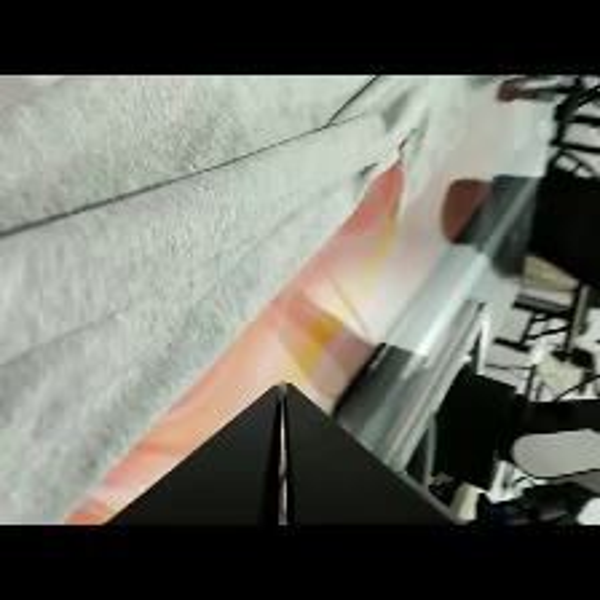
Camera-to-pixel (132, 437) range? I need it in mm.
The depth is 141 mm.
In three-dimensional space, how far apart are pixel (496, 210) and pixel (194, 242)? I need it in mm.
Approximately 676 mm.
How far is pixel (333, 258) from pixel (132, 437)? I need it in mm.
Straight line: 341 mm.
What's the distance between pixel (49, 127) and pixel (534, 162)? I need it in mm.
Looks like 916 mm.
